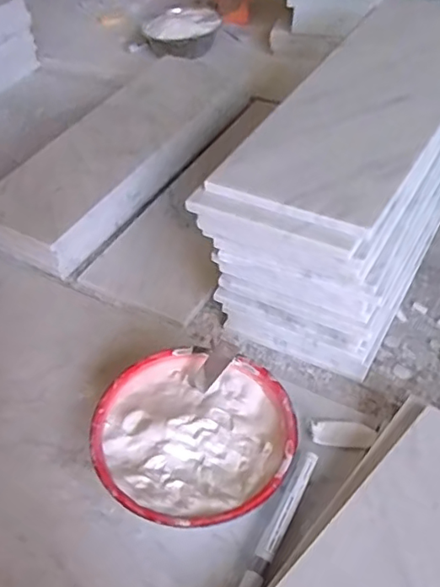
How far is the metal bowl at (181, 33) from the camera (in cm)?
101.2
